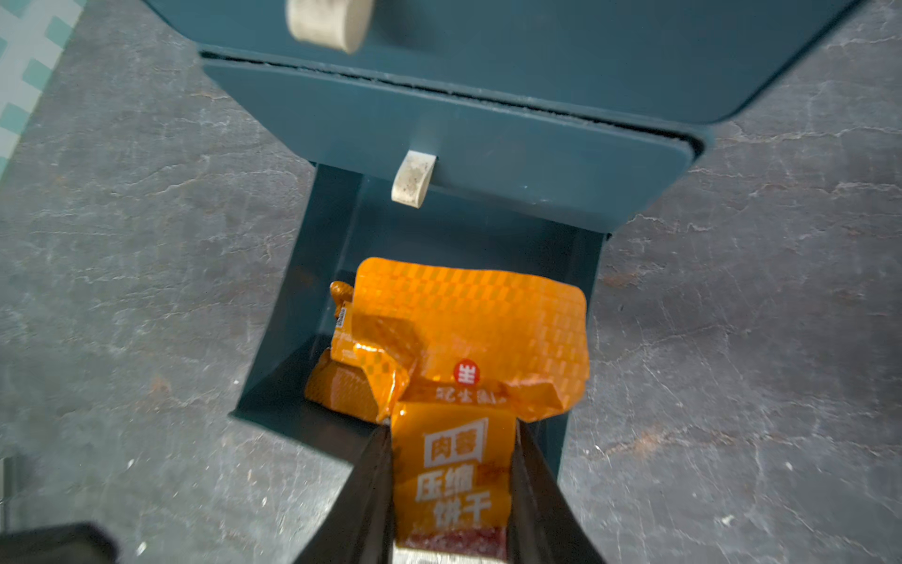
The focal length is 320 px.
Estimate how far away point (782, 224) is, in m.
0.218
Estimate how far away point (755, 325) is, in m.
0.208
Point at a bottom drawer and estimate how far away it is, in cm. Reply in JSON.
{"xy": [355, 226], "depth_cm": 26.8}
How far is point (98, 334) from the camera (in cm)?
29.0
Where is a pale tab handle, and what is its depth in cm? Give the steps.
Position in the image: (415, 173)
Edge pixels: (404, 204), (421, 153)
Apparent size = sqrt((421 - 404)^2 + (204 - 153)^2) = 54 px
Actual size ≈ 2.4 cm
Distance from the camera = focal length * actual size / apparent size = 320 * 2.4 / 54 = 14.2 cm
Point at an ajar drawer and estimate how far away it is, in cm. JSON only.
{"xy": [565, 169], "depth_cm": 12.2}
